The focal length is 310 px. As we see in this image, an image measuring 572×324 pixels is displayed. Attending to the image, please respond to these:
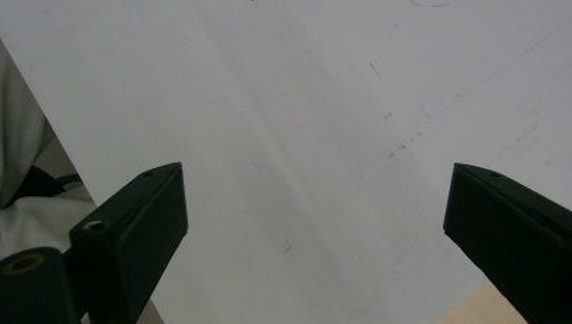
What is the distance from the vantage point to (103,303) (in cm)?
6.3

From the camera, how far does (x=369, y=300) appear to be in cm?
22.0

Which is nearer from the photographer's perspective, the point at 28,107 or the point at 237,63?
the point at 237,63

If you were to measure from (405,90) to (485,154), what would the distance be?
0.266ft

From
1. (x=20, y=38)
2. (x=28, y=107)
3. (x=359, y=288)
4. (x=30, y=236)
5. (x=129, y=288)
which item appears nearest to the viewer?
(x=129, y=288)

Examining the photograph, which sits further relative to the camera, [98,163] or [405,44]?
[405,44]

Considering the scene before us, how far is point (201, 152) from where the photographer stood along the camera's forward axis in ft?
0.761

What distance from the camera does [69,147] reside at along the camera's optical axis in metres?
0.229

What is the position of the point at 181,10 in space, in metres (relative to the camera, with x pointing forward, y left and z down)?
(0.250, 0.086, -0.125)

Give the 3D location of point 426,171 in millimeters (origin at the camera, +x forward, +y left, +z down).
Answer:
(236, -110, 8)

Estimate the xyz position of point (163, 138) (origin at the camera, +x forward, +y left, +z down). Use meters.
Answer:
(0.233, 0.094, -0.018)

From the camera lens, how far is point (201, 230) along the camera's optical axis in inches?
8.79

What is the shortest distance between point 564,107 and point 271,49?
247 millimetres

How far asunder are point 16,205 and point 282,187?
0.347m

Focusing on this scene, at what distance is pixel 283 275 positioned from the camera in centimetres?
22.0

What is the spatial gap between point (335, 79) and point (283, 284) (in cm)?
16.2

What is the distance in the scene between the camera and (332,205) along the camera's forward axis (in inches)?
9.03

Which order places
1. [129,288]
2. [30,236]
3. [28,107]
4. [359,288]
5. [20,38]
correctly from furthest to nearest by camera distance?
1. [28,107]
2. [30,236]
3. [20,38]
4. [359,288]
5. [129,288]

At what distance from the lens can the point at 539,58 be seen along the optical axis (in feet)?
0.839

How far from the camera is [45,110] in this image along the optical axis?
23.3cm

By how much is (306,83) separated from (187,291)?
179mm

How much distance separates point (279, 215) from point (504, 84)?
0.214 meters
